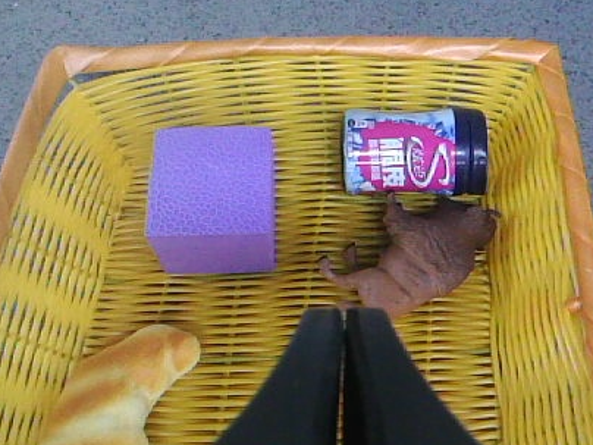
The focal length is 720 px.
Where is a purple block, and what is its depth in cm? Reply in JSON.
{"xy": [212, 201], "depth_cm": 35.5}
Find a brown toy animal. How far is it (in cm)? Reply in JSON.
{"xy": [427, 260], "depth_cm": 37.0}
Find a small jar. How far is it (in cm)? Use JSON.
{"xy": [404, 152], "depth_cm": 38.7}
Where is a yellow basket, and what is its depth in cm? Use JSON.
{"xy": [515, 350], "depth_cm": 35.7}
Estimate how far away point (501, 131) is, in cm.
41.9
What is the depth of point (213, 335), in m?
0.385
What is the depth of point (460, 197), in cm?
40.7
